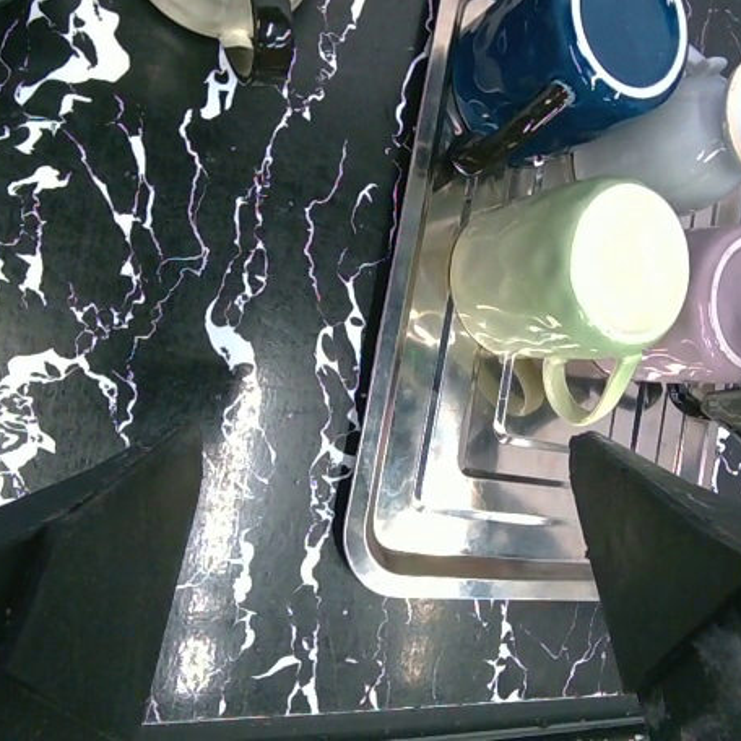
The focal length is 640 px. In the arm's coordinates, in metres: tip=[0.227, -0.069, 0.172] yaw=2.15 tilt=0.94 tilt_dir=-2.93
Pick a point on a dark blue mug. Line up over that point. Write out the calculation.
Dark blue mug: pixel (580, 51)
Spot straight below the gripper: (238, 394)
Error right in the image: about 0.126 m
Error up in the image: about 0.151 m
Image right, in the arm's axes = (cos(yaw), sin(yaw)) = (cos(2.15), sin(2.15)) = (-0.547, 0.837)
Image up, in the arm's axes = (-sin(yaw), cos(yaw)) = (-0.837, -0.547)
Move = error right * image right + error up * image up = 0.126 * (-0.547, 0.837) + 0.151 * (-0.837, -0.547) = (-0.195, 0.023) m
New position = tip + move = (0.227, -0.069) + (-0.195, 0.023) = (0.032, -0.046) m
Distance to move = sqrt((-0.195)^2 + 0.023^2) = 0.196 m
Lined up before moving (within 0.02 m)? 0.196 >= 0.02, so no
